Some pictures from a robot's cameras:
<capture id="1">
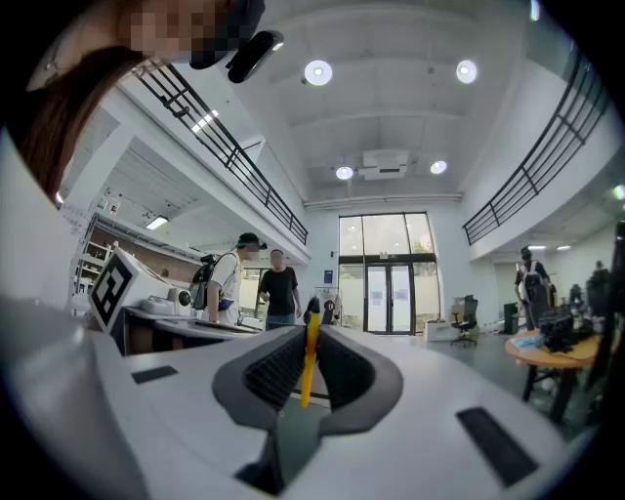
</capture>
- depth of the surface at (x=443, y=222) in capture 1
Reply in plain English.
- Approximately 3.98 metres.
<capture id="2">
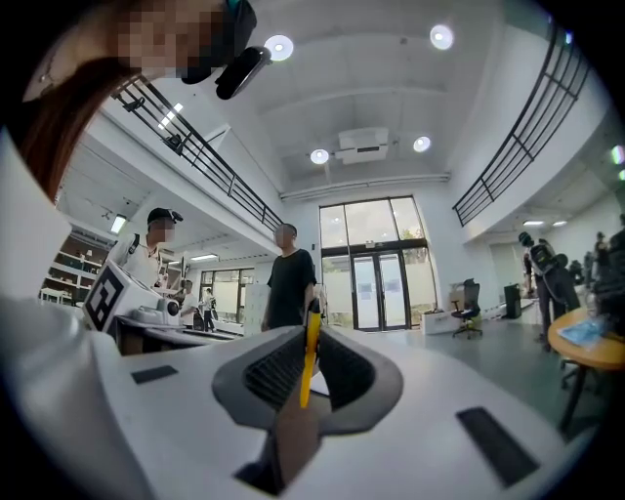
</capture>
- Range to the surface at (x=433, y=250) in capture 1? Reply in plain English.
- The camera is 4.09 metres from the surface at (x=433, y=250) in capture 1.
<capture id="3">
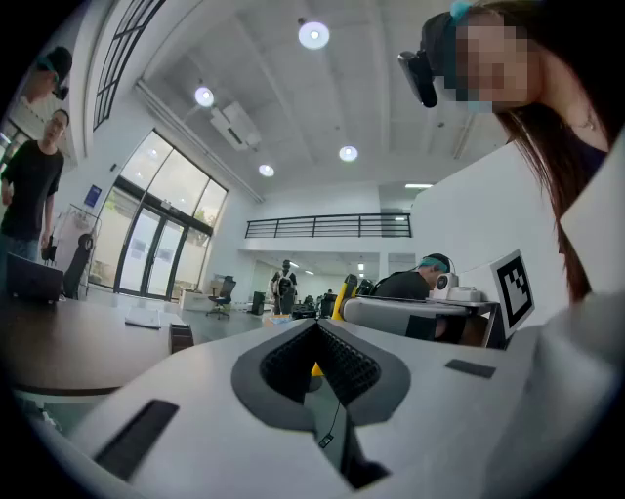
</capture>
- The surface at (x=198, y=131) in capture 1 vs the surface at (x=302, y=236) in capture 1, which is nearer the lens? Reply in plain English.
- That's the surface at (x=198, y=131) in capture 1.
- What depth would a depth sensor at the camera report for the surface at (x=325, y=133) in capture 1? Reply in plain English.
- It's roughly 3.53 metres from the lens.
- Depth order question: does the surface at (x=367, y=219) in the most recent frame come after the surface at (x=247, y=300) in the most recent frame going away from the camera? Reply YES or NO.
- NO.
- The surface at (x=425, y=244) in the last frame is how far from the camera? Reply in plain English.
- Close to 2.77 metres.
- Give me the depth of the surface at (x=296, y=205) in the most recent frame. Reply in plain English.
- It's 5.10 metres away.
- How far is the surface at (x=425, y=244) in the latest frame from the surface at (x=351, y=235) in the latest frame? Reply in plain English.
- approx 1.93 metres
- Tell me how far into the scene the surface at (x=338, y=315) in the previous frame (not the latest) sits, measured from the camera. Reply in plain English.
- 3.75 metres from the camera.
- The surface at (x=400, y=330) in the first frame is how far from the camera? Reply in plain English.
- I'd say 3.66 metres.
